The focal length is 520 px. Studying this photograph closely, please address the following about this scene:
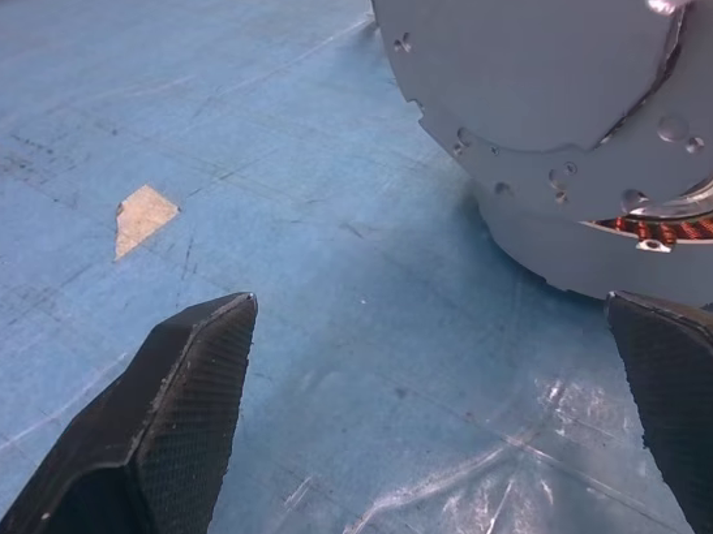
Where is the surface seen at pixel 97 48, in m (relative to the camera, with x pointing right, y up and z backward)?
(-0.143, 0.121, -0.284)

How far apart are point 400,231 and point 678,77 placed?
98 mm

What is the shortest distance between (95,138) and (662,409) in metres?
0.229

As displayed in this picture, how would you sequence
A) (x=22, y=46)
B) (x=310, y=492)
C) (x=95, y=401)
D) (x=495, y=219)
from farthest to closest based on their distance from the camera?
(x=22, y=46) → (x=495, y=219) → (x=310, y=492) → (x=95, y=401)

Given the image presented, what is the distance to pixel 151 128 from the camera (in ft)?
0.740

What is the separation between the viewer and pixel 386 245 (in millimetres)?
167

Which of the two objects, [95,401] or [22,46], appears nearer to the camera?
[95,401]

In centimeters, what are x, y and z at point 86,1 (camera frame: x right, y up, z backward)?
(-17.5, 17.2, -33.4)

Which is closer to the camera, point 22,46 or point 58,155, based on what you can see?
point 58,155

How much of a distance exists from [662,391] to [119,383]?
0.083 metres

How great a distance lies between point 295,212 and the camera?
0.181m

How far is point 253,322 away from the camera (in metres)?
0.109

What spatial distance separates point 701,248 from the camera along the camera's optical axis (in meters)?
0.113

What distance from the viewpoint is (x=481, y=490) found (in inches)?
4.45

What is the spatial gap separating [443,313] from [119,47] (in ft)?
0.812

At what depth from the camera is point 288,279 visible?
160 millimetres

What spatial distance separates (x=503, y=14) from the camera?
0.312 ft

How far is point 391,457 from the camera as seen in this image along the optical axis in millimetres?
120

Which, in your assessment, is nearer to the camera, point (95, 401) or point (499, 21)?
point (95, 401)

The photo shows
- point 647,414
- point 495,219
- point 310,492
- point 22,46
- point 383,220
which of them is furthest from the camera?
point 22,46

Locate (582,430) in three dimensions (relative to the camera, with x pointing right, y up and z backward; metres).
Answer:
(0.054, -0.039, -0.120)

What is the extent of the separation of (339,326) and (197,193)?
0.275ft

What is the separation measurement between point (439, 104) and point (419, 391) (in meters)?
0.073
